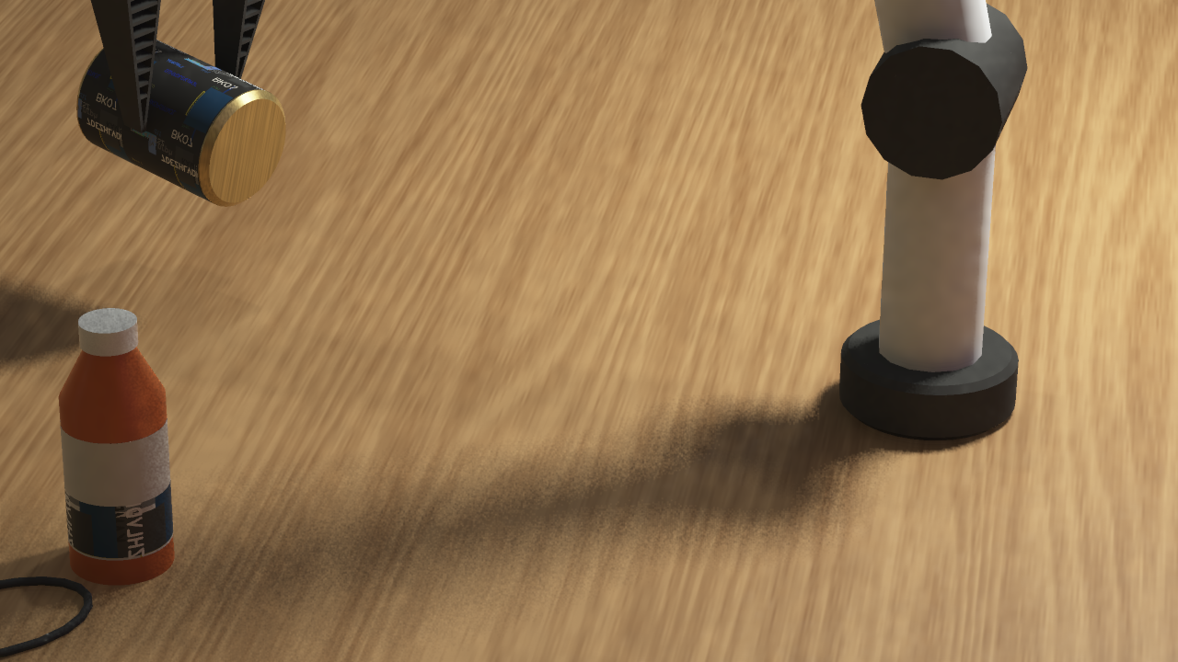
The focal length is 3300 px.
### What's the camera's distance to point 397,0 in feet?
The camera is 8.3 feet from point 397,0.

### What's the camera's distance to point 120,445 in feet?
The camera is 5.6 feet from point 120,445.

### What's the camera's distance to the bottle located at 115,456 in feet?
The camera is 5.6 feet from the bottle located at 115,456.

